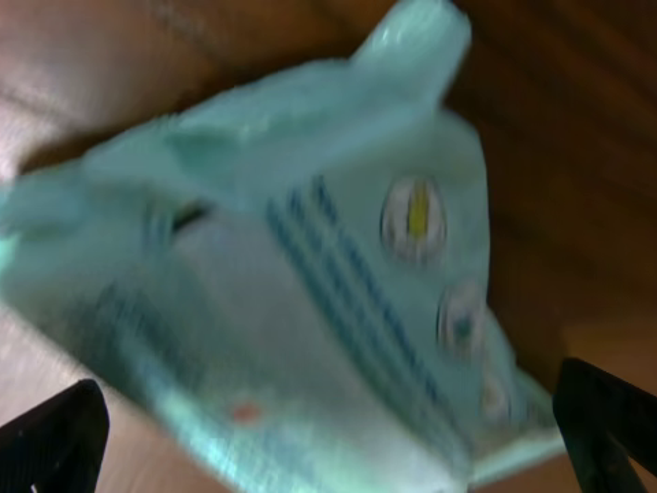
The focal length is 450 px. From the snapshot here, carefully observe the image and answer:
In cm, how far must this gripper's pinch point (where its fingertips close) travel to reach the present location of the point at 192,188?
5.3

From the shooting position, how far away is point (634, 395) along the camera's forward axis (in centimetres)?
7.8

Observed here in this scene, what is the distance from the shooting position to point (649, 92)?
8.6 cm

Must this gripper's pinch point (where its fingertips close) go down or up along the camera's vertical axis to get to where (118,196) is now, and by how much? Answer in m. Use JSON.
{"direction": "up", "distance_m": 0.043}

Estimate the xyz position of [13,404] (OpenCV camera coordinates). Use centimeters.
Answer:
(-7.2, 3.6, 9.9)

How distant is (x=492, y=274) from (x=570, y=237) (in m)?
0.019

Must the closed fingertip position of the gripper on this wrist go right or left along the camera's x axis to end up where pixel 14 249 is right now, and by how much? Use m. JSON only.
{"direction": "left", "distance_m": 0.050}

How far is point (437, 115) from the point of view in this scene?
0.080 m

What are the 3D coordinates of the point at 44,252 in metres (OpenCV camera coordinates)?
(-0.048, 0.001, 0.073)

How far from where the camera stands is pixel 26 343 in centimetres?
9.2

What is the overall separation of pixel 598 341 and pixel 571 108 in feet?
0.212

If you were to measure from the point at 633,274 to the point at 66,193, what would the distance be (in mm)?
123

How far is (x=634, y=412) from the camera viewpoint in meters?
0.073

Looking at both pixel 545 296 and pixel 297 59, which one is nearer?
pixel 297 59

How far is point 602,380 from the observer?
0.083m

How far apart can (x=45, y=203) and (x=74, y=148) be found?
11 mm

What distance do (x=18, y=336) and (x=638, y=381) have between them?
159 millimetres

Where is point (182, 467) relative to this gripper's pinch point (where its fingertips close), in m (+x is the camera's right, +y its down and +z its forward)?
(-0.037, 0.025, 0.023)

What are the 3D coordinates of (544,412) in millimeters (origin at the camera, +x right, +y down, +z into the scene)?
(55, 42, 114)

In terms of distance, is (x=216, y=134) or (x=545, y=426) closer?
(x=216, y=134)

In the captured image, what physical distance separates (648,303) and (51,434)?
0.443ft

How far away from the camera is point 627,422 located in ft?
0.239

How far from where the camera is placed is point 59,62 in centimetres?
6.9

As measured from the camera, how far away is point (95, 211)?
0.072m

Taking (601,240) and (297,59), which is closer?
(297,59)
